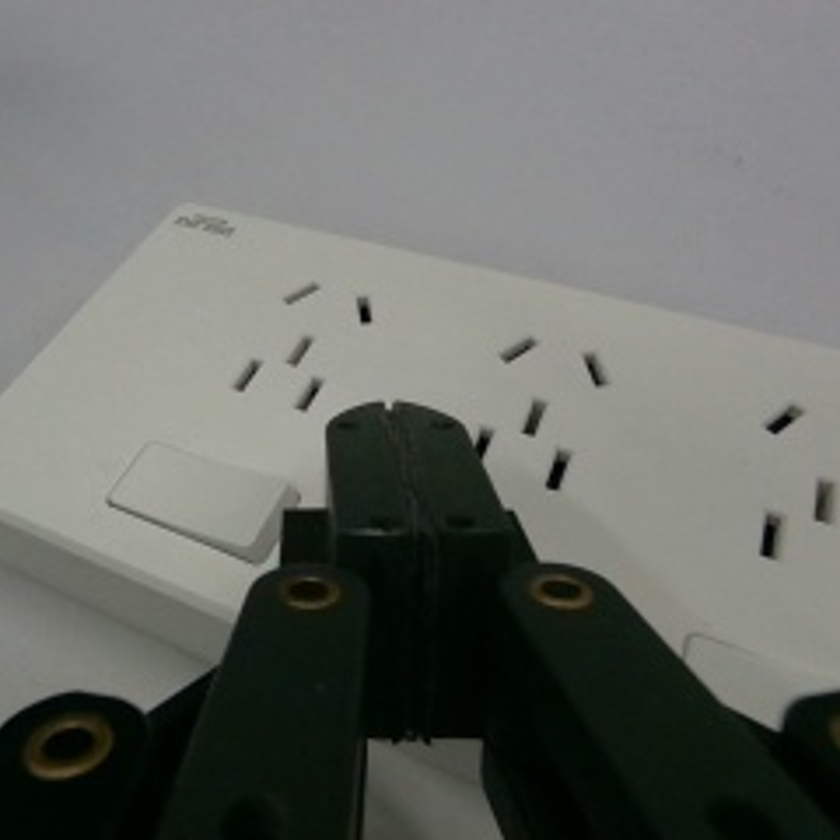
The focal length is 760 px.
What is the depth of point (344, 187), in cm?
21.6
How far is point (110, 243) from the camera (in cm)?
20.9
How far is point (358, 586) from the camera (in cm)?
7.2
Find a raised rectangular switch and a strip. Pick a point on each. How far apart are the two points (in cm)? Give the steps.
Raised rectangular switch: at (187, 495), depth: about 12.3 cm
Strip: at (561, 404), depth: about 12.8 cm
Offset across the image: about 6.4 cm
Depth offset = 12.8 - 12.3 = 0.5 cm
Total distance = sqrt(offset across the image^2 + depth offset^2) = sqrt(6.4^2 + 0.5^2) = 6.4 cm
